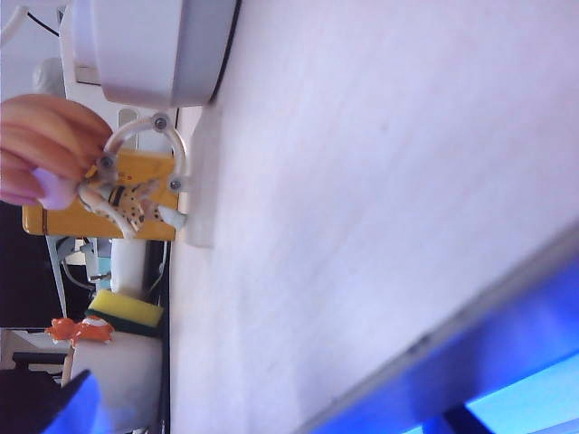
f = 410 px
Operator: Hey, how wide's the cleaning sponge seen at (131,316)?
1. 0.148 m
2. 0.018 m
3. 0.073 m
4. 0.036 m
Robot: 4
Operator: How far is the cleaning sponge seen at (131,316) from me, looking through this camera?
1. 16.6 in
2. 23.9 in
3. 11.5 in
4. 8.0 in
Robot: 1
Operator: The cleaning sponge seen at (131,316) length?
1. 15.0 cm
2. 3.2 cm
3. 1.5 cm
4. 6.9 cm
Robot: 4
